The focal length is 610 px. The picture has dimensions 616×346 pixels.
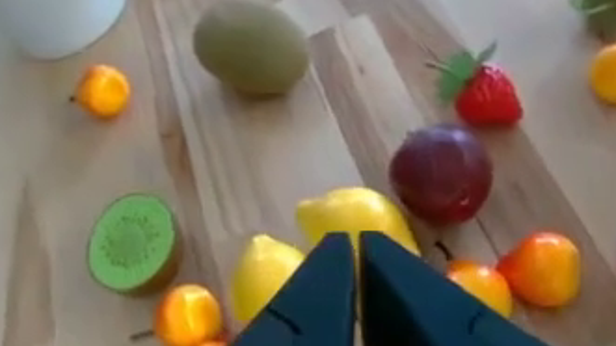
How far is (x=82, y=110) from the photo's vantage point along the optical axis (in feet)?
1.295

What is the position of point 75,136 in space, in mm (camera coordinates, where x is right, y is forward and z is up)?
(-149, 386, 24)

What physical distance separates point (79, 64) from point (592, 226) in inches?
13.32

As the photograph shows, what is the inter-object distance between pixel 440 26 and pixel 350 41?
0.054 m

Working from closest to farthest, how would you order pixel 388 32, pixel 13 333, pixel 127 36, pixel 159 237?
pixel 159 237 < pixel 13 333 < pixel 388 32 < pixel 127 36

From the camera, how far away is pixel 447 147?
27.3 cm

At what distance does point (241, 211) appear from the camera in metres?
0.331

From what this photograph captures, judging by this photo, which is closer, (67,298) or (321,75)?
(67,298)

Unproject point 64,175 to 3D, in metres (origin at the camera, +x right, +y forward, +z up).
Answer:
(-0.151, 0.372, -0.002)

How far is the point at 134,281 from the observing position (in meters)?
0.290

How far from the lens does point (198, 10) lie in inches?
16.35

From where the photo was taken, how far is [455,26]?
357mm

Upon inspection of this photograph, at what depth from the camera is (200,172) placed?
0.349m

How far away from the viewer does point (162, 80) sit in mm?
391

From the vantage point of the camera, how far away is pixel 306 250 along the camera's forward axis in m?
0.311

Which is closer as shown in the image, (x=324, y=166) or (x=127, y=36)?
(x=324, y=166)

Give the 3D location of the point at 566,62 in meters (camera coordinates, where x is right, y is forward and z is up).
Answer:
(0.142, 0.328, 0.061)

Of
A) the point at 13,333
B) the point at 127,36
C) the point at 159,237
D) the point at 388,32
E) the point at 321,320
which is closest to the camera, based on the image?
the point at 321,320

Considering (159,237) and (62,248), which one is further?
(62,248)

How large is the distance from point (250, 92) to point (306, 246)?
0.110m

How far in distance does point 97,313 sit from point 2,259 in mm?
77

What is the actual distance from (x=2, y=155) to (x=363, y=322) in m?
0.365

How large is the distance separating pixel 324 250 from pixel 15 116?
374mm
